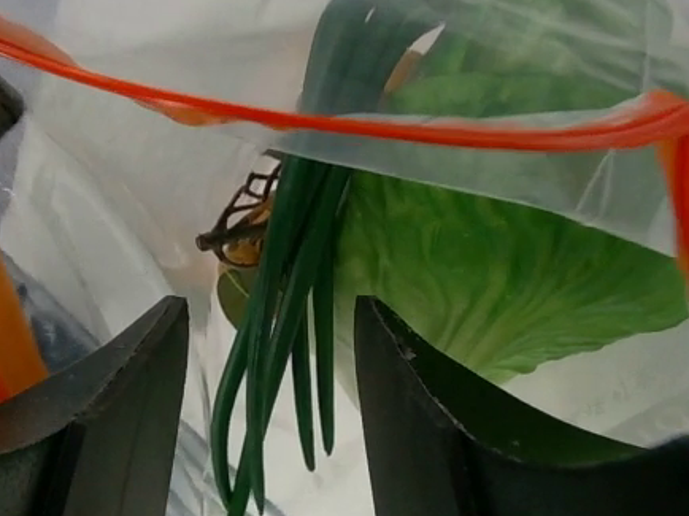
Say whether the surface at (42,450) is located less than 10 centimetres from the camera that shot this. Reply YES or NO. YES
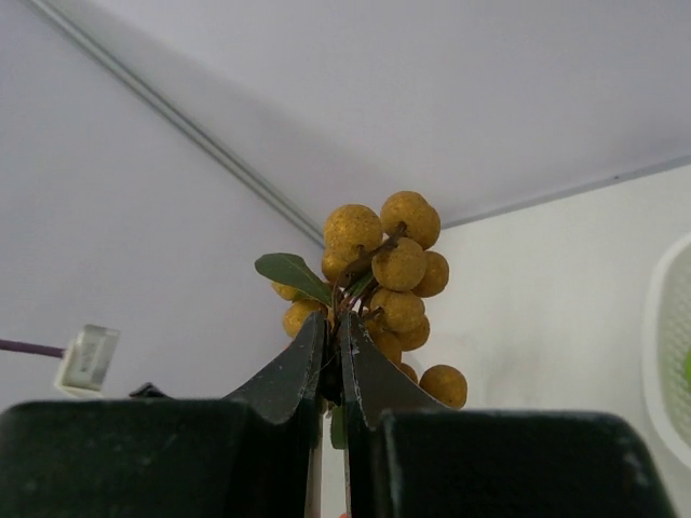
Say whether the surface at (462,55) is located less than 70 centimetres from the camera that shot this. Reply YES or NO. YES
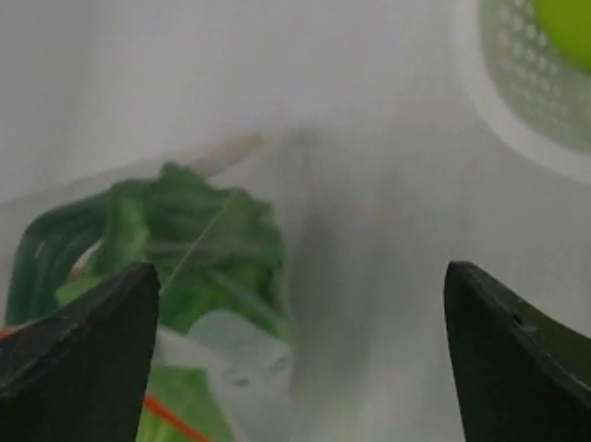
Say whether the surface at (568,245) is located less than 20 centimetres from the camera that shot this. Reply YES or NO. NO
